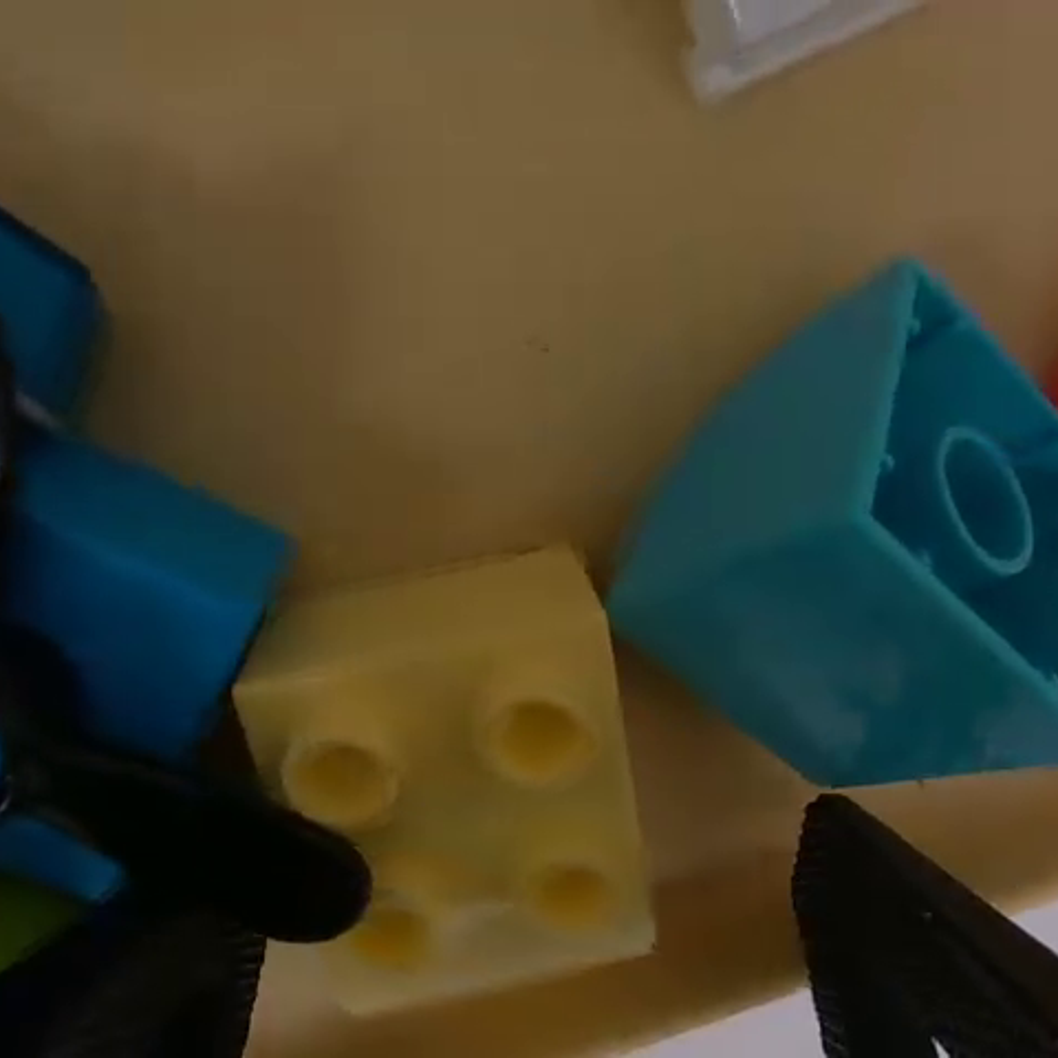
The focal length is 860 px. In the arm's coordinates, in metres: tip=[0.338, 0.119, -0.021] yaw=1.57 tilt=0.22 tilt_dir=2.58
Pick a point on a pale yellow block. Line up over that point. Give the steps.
Pale yellow block: pixel (433, 715)
Spot straight below the gripper: (536, 849)
Offset right in the image ≈ -0.010 m
Offset up in the image ≈ 0.026 m
Image right, in the arm's axes = (cos(yaw), sin(yaw)) = (cos(1.57), sin(1.57)) = (0.001, 1.000)
Image up, in the arm's axes = (-sin(yaw), cos(yaw)) = (-1.000, 0.001)
Move = offset right * image right + offset up * image up = -0.010 * (0.001, 1.000) + 0.026 * (-1.000, 0.001) = (-0.026, -0.010) m
Goal = tip + move = (0.338, 0.119) + (-0.026, -0.010) = (0.312, 0.109) m
Length of the move = sqrt((-0.026)^2 + (-0.010)^2) = 0.028 m
Lined up before moving (within 0.02 m)? 0.028 >= 0.02, so no
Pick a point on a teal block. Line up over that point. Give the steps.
Teal block: pixel (869, 556)
Spot straight below the gripper: (536, 849)
Offset right in the image ≈ 0.021 m
Offset up in the image ≈ 0.041 m
Image right, in the arm's axes = (cos(yaw), sin(yaw)) = (cos(1.57), sin(1.57)) = (0.001, 1.000)
Image up, in the arm's axes = (-sin(yaw), cos(yaw)) = (-1.000, 0.001)
Move = offset right * image right + offset up * image up = 0.021 * (0.001, 1.000) + 0.041 * (-1.000, 0.001) = (-0.041, 0.021) m
Goal = tip + move = (0.338, 0.119) + (-0.041, 0.021) = (0.297, 0.140) m
Length of the move = sqrt((-0.041)^2 + 0.021^2) = 0.046 m
Lined up before moving (within 0.02 m)? 0.046 >= 0.02, so no
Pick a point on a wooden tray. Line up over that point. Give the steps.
Wooden tray: pixel (433, 258)
Spot straight below the gripper: (536, 849)
Offset right in the image ≈ -0.009 m
Offset up in the image ≈ 0.063 m
Image right, in the arm's axes = (cos(yaw), sin(yaw)) = (cos(1.57), sin(1.57)) = (0.001, 1.000)
Image up, in the arm's axes = (-sin(yaw), cos(yaw)) = (-1.000, 0.001)
Move = offset right * image right + offset up * image up = -0.009 * (0.001, 1.000) + 0.063 * (-1.000, 0.001) = (-0.063, -0.009) m
Goal = tip + move = (0.338, 0.119) + (-0.063, -0.009) = (0.275, 0.110) m
Length of the move = sqrt((-0.063)^2 + (-0.009)^2) = 0.064 m
Lined up before moving (within 0.02 m)? 0.064 >= 0.02, so no
